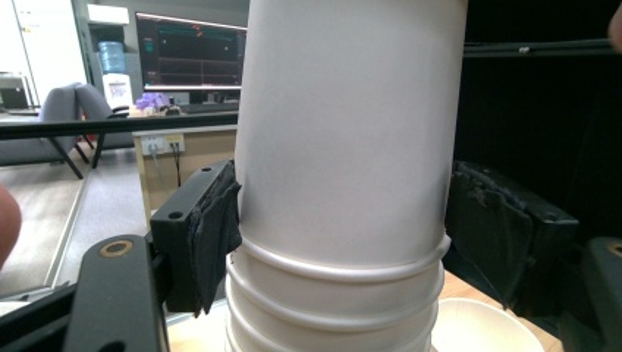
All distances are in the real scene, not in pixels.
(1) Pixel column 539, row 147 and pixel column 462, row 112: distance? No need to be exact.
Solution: Approx. 0.3 meters.
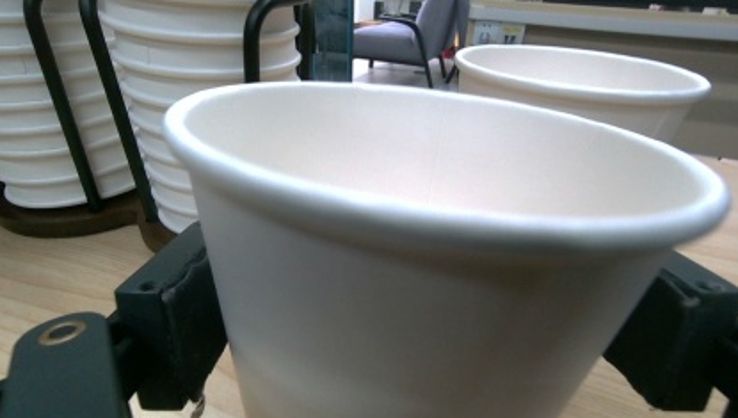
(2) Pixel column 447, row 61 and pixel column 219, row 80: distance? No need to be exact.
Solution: Approx. 4.1 meters.
